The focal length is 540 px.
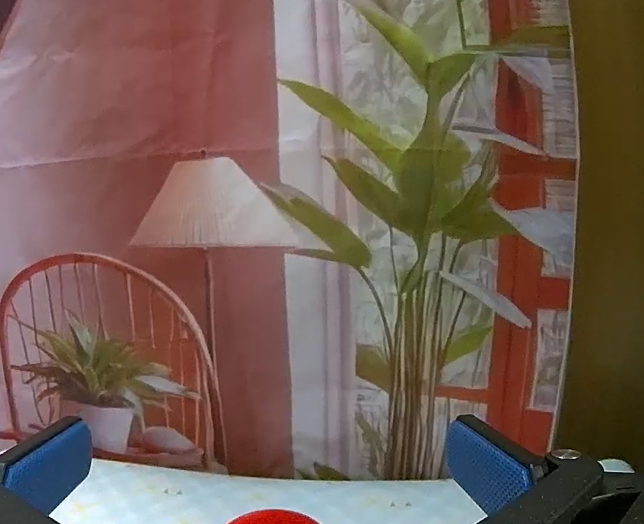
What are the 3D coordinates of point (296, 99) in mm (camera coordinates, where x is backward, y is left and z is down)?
(-682, 31, -210)

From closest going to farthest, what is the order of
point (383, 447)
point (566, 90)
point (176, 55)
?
point (566, 90) → point (176, 55) → point (383, 447)

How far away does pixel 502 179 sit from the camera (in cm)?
66.7

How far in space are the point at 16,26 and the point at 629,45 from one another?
3.055ft

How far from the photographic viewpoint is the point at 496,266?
0.691m

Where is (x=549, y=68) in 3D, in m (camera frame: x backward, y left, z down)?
(-0.627, -0.295, -0.249)

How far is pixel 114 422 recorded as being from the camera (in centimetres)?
82.5

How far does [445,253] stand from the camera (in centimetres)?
69.8

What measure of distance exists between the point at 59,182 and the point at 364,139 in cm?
45.4

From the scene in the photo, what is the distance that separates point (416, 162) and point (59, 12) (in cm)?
56.7

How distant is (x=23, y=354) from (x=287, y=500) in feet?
1.696

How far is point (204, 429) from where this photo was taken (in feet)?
2.661

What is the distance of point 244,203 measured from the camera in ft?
2.363

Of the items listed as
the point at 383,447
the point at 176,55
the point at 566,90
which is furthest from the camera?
the point at 383,447

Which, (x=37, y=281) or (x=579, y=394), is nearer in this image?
(x=579, y=394)

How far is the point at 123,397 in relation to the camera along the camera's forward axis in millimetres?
814

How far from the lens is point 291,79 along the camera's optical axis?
2.224ft

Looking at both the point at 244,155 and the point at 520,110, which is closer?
the point at 520,110

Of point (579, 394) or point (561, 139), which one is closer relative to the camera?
point (561, 139)

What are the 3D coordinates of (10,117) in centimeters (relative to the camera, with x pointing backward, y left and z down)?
(-73.9, 48.4, -23.6)

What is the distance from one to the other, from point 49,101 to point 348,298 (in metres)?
0.531

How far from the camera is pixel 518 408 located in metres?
0.726

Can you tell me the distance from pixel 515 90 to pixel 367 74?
19.1 cm
